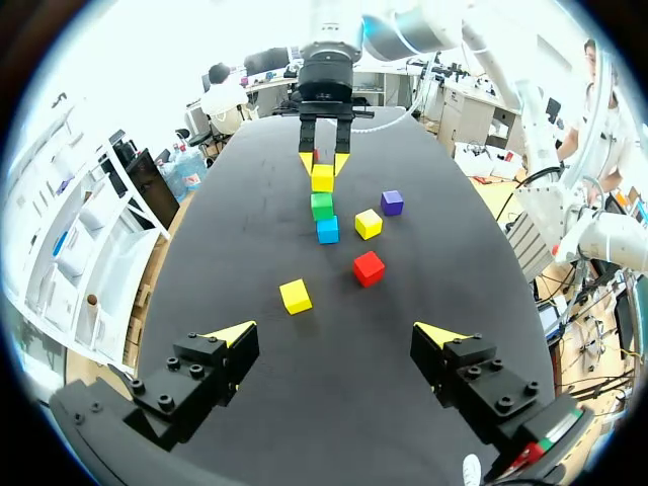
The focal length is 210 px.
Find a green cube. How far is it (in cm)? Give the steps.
Pixel: (320, 199)
Edges: (321, 192), (323, 218)
Apparent size = sqrt((323 - 321)^2 + (218 - 192)^2) = 26 px
True size ≈ 4.0 cm
Depth = focal length * true size / apparent size = 210 * 4.0 / 26 = 32.3 cm
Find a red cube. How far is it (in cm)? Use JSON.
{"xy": [368, 265], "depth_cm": 27.0}
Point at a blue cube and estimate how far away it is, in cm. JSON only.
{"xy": [327, 227], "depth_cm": 31.2}
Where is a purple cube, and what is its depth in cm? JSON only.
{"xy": [390, 201], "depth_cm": 33.9}
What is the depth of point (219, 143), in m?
1.996
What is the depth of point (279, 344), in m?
0.243
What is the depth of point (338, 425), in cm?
17.8
